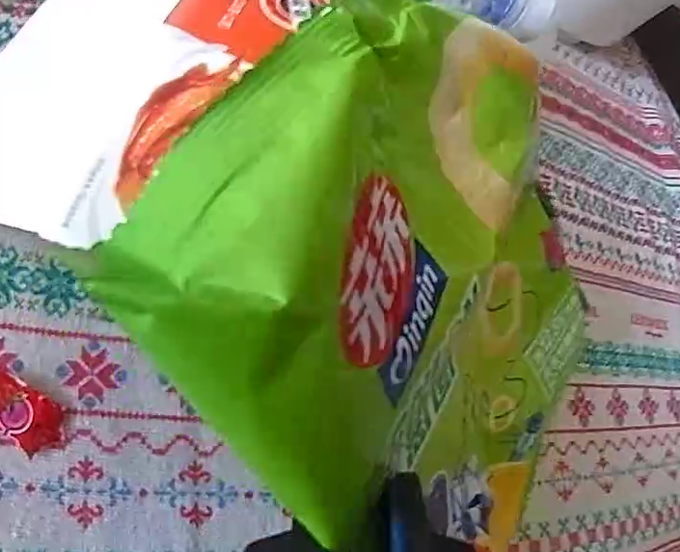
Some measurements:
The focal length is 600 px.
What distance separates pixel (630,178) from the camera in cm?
Depth: 35.0 centimetres.

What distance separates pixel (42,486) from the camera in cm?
Depth: 12.7 centimetres.

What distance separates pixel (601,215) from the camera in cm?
Depth: 31.2 centimetres.

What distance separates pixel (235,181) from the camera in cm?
Depth: 8.8 centimetres.

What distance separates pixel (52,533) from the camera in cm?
Depth: 12.3 centimetres.

